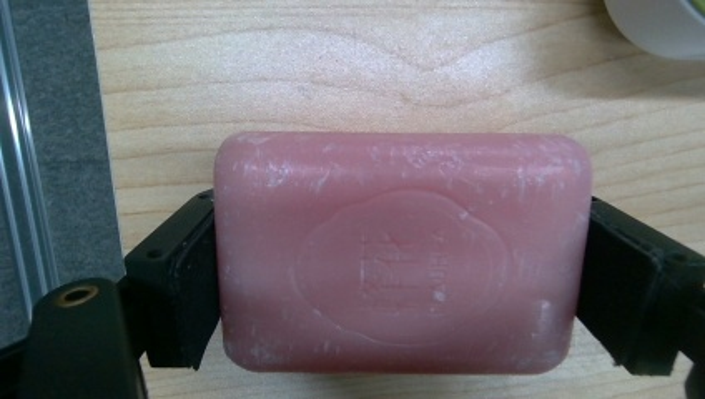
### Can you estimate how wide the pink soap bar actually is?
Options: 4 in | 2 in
2 in

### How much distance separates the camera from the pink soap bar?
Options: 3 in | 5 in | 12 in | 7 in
3 in

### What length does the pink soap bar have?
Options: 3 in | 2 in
3 in

